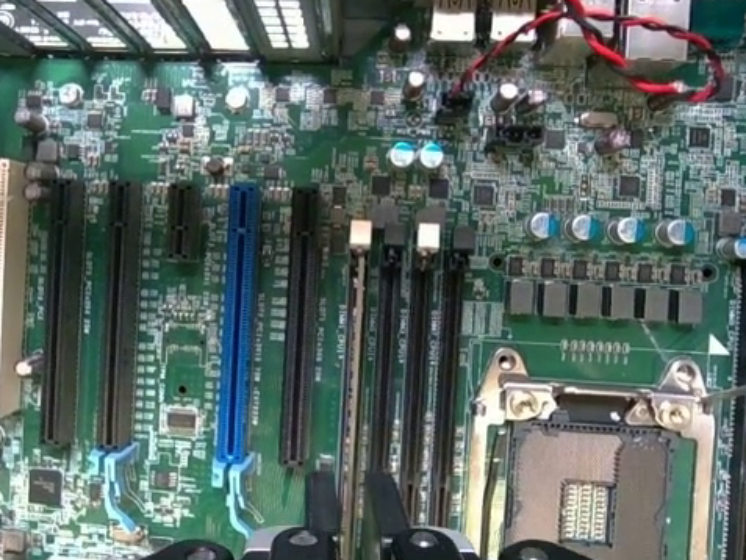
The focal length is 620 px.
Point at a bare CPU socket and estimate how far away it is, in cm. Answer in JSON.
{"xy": [590, 482], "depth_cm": 19.8}
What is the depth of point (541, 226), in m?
0.192
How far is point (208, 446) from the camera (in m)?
0.210
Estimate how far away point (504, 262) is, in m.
0.201
